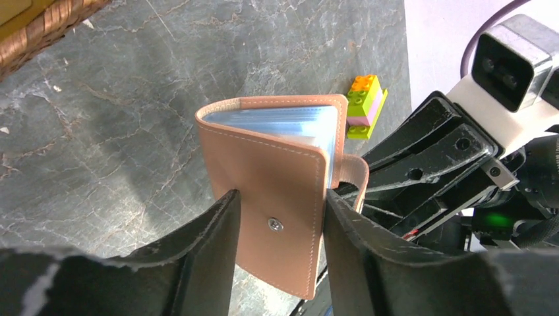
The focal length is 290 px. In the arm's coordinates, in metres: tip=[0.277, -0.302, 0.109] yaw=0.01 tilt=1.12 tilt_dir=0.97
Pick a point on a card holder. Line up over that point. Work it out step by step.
Card holder: at (266, 164)
Spot straight below the gripper: (180, 179)
Gap right in the picture ≈ -0.022 m (measured parallel to the ground, though from here the point appears right of the landing spot)
Gap up in the picture ≈ 0.017 m
Picture right, in the arm's axes = (cos(yaw), sin(yaw)) = (cos(0.01), sin(0.01)) = (1.000, 0.010)
Picture up, in the arm's axes = (-sin(yaw), cos(yaw)) = (-0.010, 1.000)
Move = gap right · picture right + gap up · picture up = -0.022 · (1.000, 0.010) + 0.017 · (-0.010, 1.000) = (-0.022, 0.017) m
Goal = tip + move = (0.277, -0.302) + (-0.022, 0.017) = (0.255, -0.285) m
Length of the move = √((-0.022)² + 0.017²) = 0.028 m
Lined up before the move (within 0.02 m)? 0.028 ≥ 0.02, so no
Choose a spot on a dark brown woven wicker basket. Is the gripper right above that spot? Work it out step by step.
Dark brown woven wicker basket: at (66, 12)
Spot straight below the gripper: (180, 179)
Gap right in the picture ≈ -0.085 m
Gap up in the picture ≈ 0.070 m
Picture right, in the arm's axes = (cos(yaw), sin(yaw)) = (cos(0.01), sin(0.01)) = (1.000, 0.010)
Picture up, in the arm's axes = (-sin(yaw), cos(yaw)) = (-0.010, 1.000)
Move = gap right · picture right + gap up · picture up = -0.085 · (1.000, 0.010) + 0.070 · (-0.010, 1.000) = (-0.086, 0.069) m
Goal = tip + move = (0.277, -0.302) + (-0.086, 0.069) = (0.191, -0.233) m
Length of the move = √((-0.086)² + 0.069²) = 0.110 m
Lined up (within 0.02 m)? 0.110 ≥ 0.02, so no
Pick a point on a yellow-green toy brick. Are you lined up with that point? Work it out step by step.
Yellow-green toy brick: at (360, 131)
Spot straight below the gripper: (180, 179)
Gap right in the picture ≈ 0.263 m
Gap up in the picture ≈ 0.042 m
Picture right, in the arm's axes = (cos(yaw), sin(yaw)) = (cos(0.01), sin(0.01)) = (1.000, 0.010)
Picture up, in the arm's axes = (-sin(yaw), cos(yaw)) = (-0.010, 1.000)
Move = gap right · picture right + gap up · picture up = 0.263 · (1.000, 0.010) + 0.042 · (-0.010, 1.000) = (0.263, 0.045) m
Goal = tip + move = (0.277, -0.302) + (0.263, 0.045) = (0.540, -0.257) m
Length of the move = √(0.263² + 0.045²) = 0.267 m
Lined up (within 0.02 m)? 0.267 ≥ 0.02, so no
